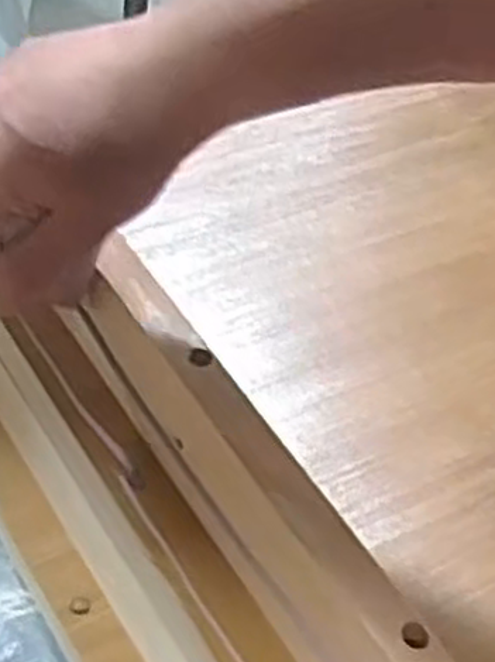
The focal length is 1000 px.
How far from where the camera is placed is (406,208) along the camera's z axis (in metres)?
0.574

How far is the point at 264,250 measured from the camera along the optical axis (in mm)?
533

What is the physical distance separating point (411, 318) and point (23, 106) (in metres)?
0.239

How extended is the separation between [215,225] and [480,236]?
147mm

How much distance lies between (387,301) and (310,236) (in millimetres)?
58

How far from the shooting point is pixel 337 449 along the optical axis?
0.451 meters

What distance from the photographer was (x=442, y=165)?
1.975 feet

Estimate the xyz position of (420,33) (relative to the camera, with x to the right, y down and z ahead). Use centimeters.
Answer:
(5.3, -9.2, 33.5)

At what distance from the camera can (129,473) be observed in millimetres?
417

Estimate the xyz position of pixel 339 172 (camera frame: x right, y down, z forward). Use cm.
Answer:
(5.0, -8.6, 58.3)

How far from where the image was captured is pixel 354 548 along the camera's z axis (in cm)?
34.6

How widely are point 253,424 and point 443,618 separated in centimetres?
11.0

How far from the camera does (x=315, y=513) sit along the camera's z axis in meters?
0.352

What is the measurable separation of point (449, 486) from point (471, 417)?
45mm

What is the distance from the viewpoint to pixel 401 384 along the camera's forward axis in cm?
48.5

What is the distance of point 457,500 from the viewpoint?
44.2cm

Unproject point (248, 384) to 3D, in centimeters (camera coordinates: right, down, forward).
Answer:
(0.0, 2.6, 46.7)
